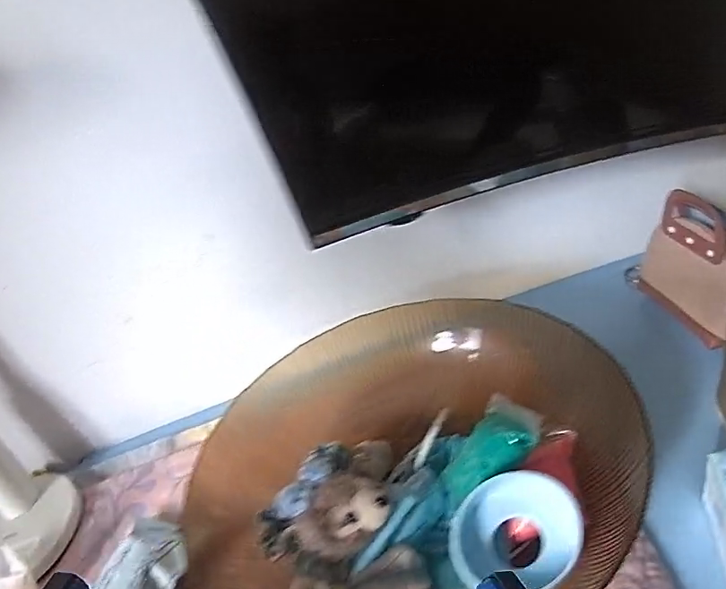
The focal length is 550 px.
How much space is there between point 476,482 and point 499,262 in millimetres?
252

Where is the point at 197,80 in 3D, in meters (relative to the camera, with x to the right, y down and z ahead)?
(-0.113, -0.164, 0.377)

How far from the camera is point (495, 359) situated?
0.37 meters

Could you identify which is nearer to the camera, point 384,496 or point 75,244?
point 384,496

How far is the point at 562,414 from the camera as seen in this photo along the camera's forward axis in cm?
32.4

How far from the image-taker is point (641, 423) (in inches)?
9.98

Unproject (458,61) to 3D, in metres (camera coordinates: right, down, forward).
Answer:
(0.059, -0.140, 0.305)

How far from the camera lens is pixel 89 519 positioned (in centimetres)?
41.2

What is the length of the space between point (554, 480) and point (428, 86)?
231 millimetres

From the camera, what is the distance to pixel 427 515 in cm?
29.8

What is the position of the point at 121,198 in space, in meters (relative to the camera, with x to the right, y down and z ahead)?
(-0.185, -0.084, 0.406)

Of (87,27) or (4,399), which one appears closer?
(87,27)

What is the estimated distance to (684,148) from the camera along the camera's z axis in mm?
464

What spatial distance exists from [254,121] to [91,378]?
30.9cm

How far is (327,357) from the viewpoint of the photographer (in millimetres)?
395

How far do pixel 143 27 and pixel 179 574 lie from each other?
38.7 cm

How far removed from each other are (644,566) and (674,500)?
0.06m

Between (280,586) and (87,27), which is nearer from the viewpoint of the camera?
(280,586)

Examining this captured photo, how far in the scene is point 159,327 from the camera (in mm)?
463

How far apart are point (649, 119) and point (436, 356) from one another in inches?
9.27

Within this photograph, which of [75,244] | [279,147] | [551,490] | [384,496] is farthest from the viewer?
[75,244]

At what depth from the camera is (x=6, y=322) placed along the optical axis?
0.43 metres

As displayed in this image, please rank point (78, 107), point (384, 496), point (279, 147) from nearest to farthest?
point (384, 496) < point (279, 147) < point (78, 107)
